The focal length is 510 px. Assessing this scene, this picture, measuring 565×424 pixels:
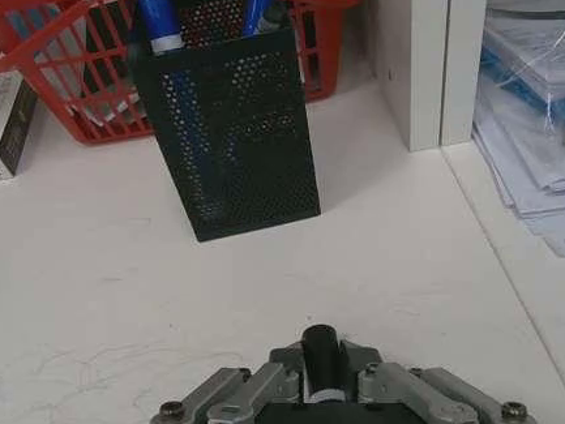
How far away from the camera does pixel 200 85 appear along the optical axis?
0.229m

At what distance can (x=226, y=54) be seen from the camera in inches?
8.66

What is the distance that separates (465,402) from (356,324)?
0.316 ft

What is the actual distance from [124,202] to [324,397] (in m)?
0.199

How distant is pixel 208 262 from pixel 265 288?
0.128 ft

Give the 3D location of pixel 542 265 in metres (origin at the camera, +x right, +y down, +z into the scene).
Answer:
(0.125, 0.026, 0.238)

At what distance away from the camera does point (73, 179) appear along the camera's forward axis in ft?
1.162

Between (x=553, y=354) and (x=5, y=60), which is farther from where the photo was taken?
(x=5, y=60)

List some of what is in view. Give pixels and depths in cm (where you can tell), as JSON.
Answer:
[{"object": "red basket", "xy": [33, 50], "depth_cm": 30.9}, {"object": "black mesh pen holder", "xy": [230, 108]}, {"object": "dark marker pen", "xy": [319, 358], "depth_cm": 19.3}]

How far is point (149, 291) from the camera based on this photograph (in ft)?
0.887

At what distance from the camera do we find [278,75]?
22.9 cm

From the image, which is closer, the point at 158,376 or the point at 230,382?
the point at 230,382

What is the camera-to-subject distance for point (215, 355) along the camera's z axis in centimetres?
23.5

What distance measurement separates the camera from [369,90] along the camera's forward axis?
37.0 cm

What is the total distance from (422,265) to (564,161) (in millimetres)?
100

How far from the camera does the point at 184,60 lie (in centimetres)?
22.0

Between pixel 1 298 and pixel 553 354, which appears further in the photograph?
pixel 1 298

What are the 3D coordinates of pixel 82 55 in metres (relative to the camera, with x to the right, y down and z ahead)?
(-0.121, -0.095, 0.319)
